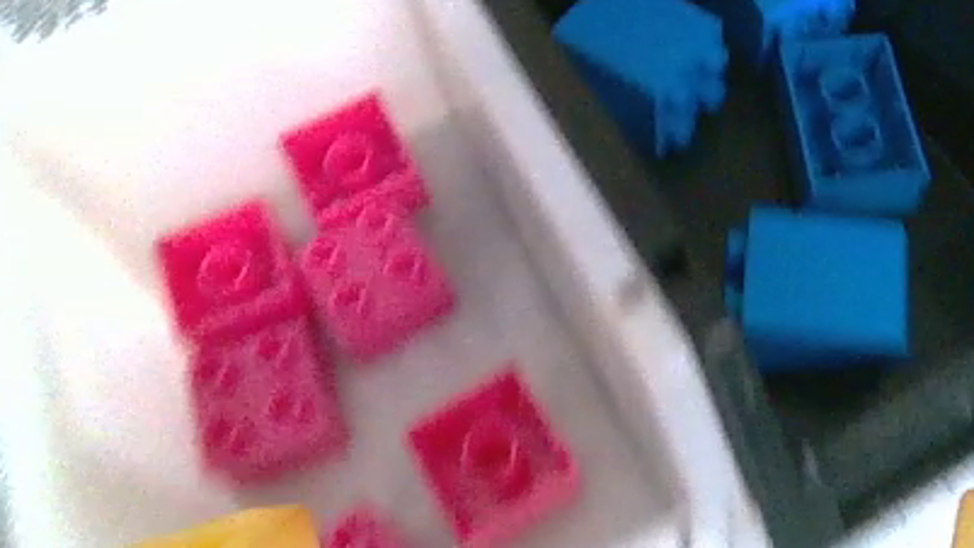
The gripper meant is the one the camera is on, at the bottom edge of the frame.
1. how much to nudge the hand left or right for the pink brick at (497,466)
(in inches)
For the pink brick at (497,466): 1.2in to the left.
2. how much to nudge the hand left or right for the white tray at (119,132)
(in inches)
For the white tray at (119,132): 5.1in to the left.
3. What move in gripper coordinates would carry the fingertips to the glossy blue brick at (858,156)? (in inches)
The TCP reaches the glossy blue brick at (858,156) after a tool-frame translation of 2.5in to the right, 1.1in down and 6.5in forward.
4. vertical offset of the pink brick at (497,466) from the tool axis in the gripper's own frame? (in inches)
The gripper's vertical error to the pink brick at (497,466), expressed in its own frame, is 3.2in down.
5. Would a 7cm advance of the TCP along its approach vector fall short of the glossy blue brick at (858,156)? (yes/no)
yes
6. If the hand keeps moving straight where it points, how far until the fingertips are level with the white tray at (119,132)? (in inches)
About 6.0in.
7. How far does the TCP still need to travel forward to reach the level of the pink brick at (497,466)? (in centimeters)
That'd be 10.3cm.
